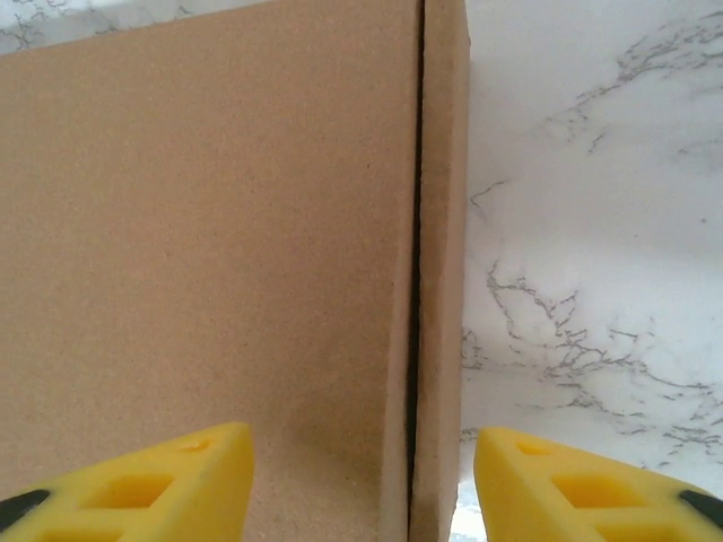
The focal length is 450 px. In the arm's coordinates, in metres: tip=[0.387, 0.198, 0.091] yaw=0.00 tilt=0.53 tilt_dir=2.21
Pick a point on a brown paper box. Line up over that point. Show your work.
Brown paper box: pixel (215, 219)
Spot straight below the gripper: (376, 432)
Gap right in the image ≈ -0.047 m
Gap up in the image ≈ 0.050 m
Image right, in the arm's axes = (cos(yaw), sin(yaw)) = (cos(0.00), sin(0.00)) = (1.000, 0.000)
Image up, in the arm's axes = (-sin(yaw), cos(yaw)) = (0.000, 1.000)
Move = gap right × image right + gap up × image up = -0.047 × (1.000, 0.000) + 0.050 × (0.000, 1.000) = (-0.047, 0.050) m
New position = tip + move = (0.387, 0.198) + (-0.047, 0.050) = (0.340, 0.248) m
Length of the move = √((-0.047)² + 0.050²) = 0.069 m
Lined up to begin with (within 0.02 m)? 0.069 ≥ 0.02, so no
